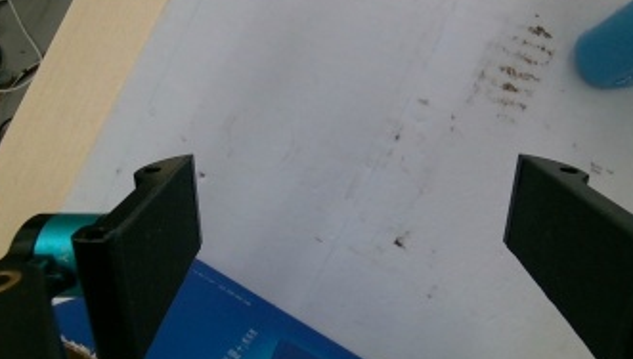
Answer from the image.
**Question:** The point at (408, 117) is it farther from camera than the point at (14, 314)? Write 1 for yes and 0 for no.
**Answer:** 1

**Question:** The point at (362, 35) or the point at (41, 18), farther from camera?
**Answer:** the point at (41, 18)

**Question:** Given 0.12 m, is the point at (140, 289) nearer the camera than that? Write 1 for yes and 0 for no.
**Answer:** 1

